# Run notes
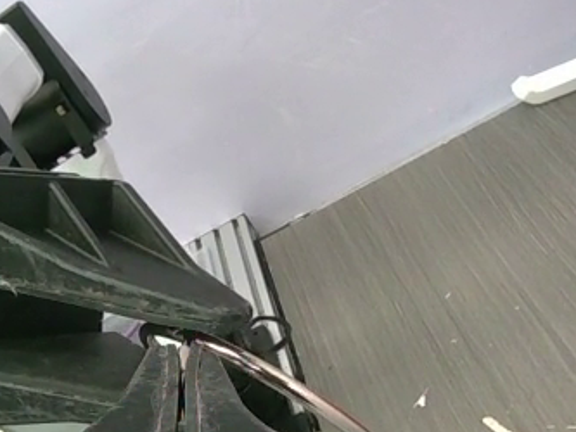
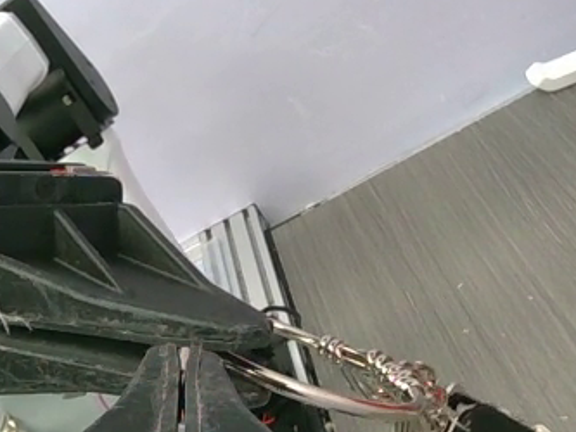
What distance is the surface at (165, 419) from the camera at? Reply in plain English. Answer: 95 mm.
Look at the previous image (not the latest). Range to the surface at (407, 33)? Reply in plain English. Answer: Estimated at 850 mm.
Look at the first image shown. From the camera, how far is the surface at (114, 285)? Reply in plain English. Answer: 156 mm from the camera.
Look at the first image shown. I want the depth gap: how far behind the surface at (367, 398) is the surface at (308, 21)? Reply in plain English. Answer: Approximately 147 mm.
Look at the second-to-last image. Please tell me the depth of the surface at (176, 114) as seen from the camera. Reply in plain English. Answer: Estimated at 845 mm.
